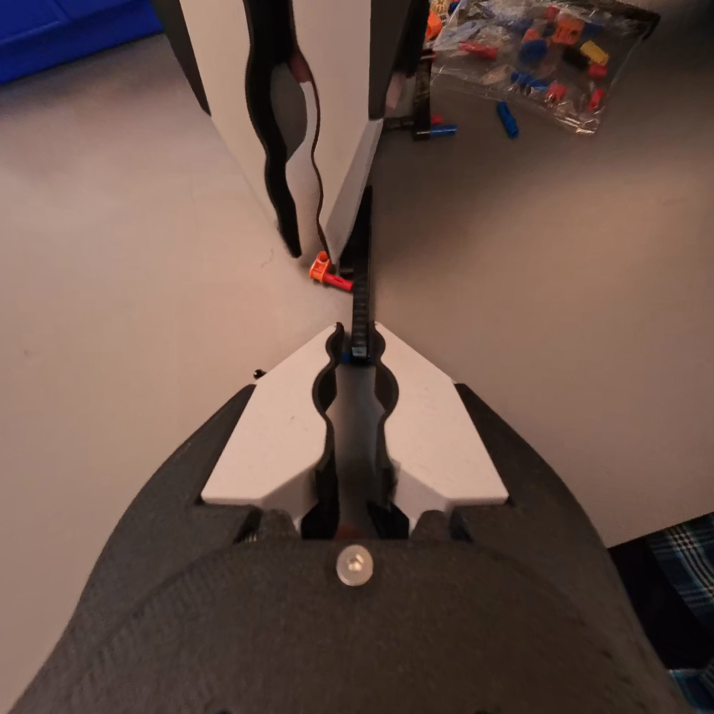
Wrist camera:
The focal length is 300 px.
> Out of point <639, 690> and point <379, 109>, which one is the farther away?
point <379, 109>
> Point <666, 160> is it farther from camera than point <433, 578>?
Yes
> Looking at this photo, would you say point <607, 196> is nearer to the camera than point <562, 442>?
No
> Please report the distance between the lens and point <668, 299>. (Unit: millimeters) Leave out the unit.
140
